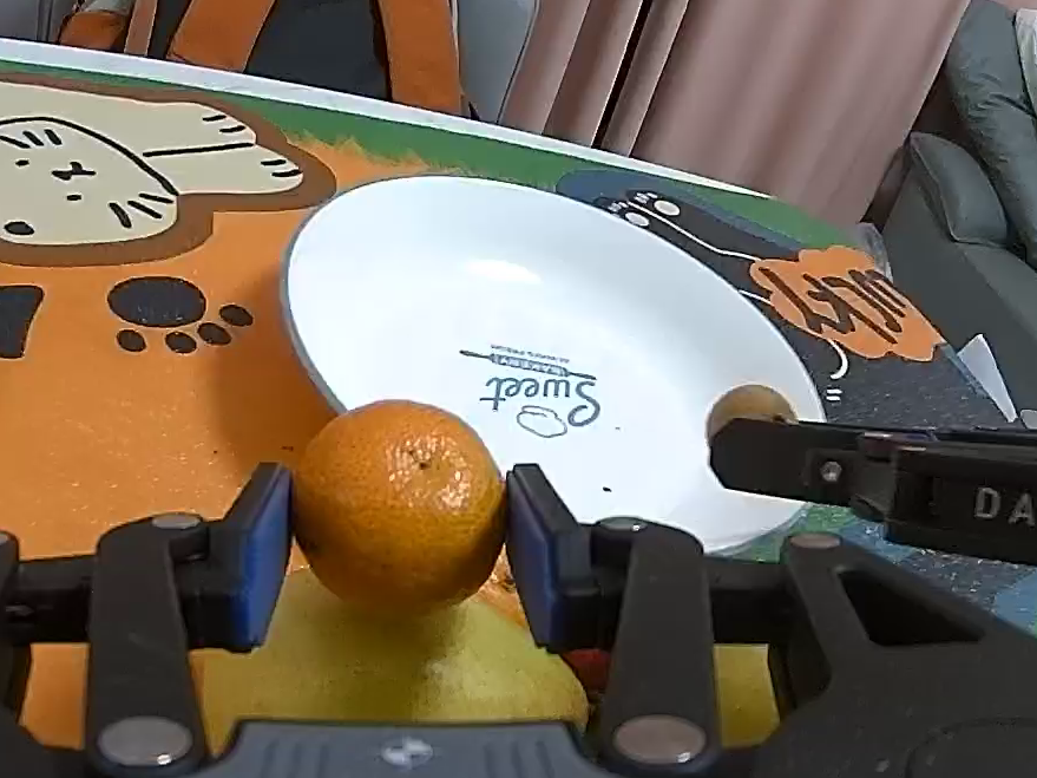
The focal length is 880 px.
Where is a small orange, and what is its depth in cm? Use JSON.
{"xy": [395, 486], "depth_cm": 12.9}
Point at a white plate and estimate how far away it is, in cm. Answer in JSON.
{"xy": [585, 342], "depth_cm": 35.9}
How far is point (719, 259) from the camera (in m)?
0.488
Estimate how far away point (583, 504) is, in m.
0.281
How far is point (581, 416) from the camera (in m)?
0.323
